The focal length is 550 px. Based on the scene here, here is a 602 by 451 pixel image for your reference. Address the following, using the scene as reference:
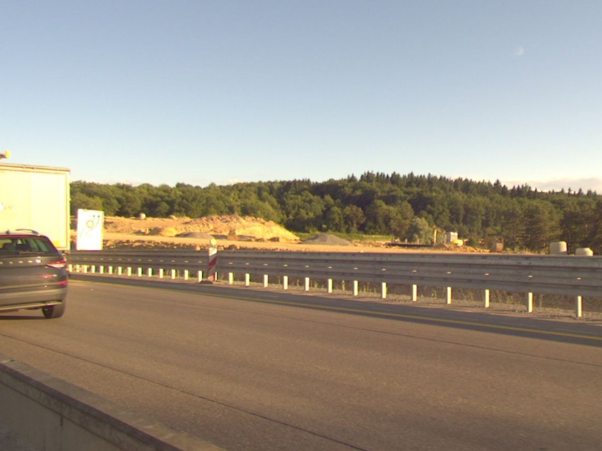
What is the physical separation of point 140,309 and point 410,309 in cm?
577

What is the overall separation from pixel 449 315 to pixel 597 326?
2.69m

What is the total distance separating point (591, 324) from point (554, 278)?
1.51 metres

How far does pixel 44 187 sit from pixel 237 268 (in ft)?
22.1

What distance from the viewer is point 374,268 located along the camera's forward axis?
1340cm

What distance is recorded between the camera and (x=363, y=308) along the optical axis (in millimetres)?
11315

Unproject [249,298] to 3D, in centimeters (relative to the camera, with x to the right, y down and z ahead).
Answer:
(-124, 179, 1401)

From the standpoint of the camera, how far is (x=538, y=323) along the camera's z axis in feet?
28.5

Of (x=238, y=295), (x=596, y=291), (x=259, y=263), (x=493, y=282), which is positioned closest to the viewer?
(x=596, y=291)

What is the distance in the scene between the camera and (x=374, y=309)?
36.7ft

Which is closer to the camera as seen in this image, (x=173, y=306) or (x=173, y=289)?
(x=173, y=306)

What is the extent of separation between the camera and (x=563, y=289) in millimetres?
9594

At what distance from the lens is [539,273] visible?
9.93 metres

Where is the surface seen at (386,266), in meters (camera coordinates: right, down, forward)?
(2.12, 0.97, 13.24)

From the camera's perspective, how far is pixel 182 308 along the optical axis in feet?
39.7

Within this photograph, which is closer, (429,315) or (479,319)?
(479,319)

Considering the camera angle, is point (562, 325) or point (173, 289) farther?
point (173, 289)

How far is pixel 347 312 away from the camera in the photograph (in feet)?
34.8

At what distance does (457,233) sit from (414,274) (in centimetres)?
4757

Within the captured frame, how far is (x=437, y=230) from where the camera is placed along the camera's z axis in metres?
60.4

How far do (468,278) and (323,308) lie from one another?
123 inches

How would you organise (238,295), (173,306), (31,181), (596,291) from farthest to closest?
(31,181), (238,295), (173,306), (596,291)

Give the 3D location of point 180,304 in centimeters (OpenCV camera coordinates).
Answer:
(-269, 176, 1296)
